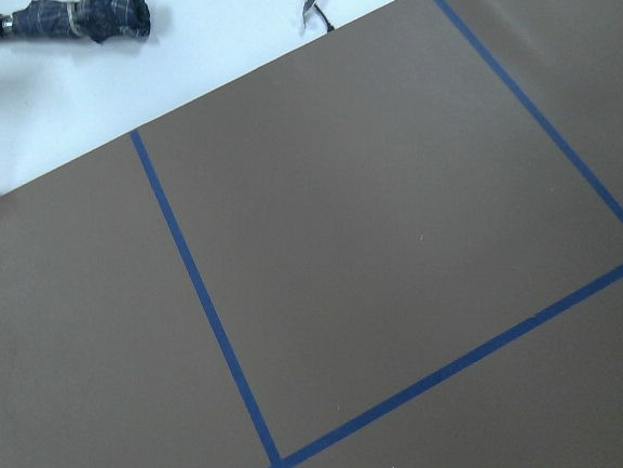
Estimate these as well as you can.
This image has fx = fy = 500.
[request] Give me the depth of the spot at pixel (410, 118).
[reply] roughly 56.6 centimetres
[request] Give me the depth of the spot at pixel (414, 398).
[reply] roughly 45.9 centimetres
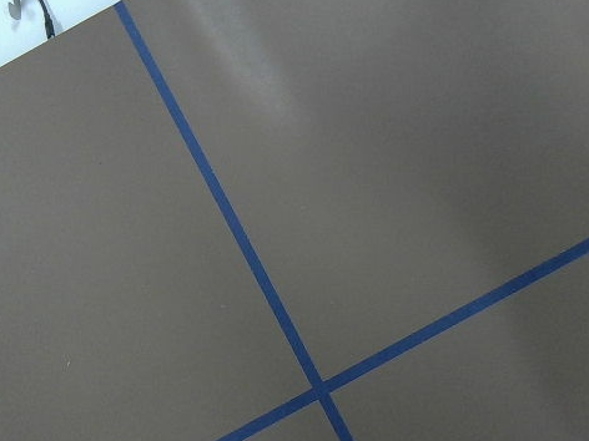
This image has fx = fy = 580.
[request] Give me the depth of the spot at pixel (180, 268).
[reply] roughly 50.6 centimetres
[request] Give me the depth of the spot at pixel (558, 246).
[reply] roughly 47.8 centimetres
